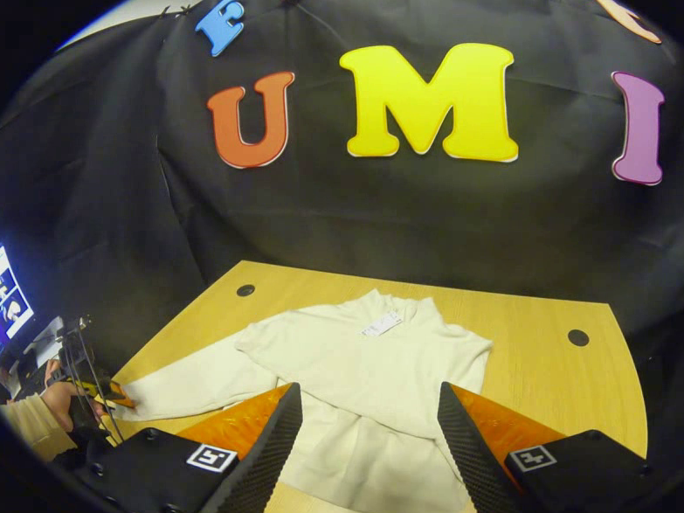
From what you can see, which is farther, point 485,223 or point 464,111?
point 485,223

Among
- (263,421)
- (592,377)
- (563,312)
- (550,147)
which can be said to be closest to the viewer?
(263,421)

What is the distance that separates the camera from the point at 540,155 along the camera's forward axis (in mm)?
447

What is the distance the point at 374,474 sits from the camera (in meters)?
0.27

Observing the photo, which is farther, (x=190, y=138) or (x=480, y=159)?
(x=190, y=138)

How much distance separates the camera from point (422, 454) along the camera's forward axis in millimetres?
298

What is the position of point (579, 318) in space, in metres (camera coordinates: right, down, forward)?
(0.592, 0.168, 0.500)

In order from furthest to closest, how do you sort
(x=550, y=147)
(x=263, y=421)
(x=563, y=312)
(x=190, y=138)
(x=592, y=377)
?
(x=190, y=138)
(x=563, y=312)
(x=550, y=147)
(x=592, y=377)
(x=263, y=421)

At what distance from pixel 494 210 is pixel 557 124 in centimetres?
27.9

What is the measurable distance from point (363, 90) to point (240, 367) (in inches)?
28.66

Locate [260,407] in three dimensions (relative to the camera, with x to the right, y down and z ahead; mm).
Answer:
(-41, 80, 111)

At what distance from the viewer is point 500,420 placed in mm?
85

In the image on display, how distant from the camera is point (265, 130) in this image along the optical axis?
0.67 meters

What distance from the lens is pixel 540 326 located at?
0.51 metres

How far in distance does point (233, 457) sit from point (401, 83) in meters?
0.68

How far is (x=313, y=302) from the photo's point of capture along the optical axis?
705 mm

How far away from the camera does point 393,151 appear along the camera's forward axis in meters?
0.58

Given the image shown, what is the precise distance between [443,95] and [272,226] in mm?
612

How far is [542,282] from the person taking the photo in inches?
23.05

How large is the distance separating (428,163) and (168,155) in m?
0.90

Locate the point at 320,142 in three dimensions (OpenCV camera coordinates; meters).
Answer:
(-0.059, -0.316, 0.637)

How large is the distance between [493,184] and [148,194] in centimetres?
107.0

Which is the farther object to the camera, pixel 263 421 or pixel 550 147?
pixel 550 147
